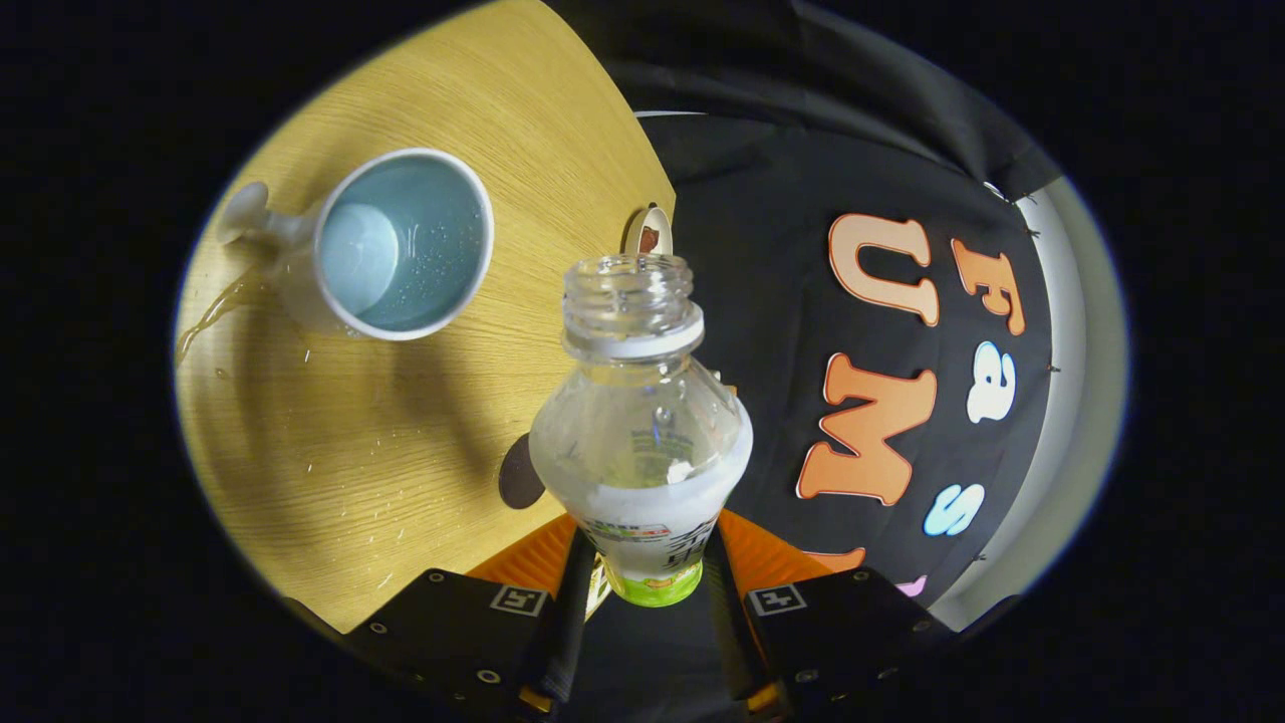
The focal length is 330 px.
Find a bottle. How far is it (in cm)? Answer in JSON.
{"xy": [639, 430], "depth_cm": 7.8}
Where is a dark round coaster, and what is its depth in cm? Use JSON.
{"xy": [519, 483], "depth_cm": 35.7}
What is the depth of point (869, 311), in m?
0.613
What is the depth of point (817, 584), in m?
0.067
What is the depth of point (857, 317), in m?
0.619
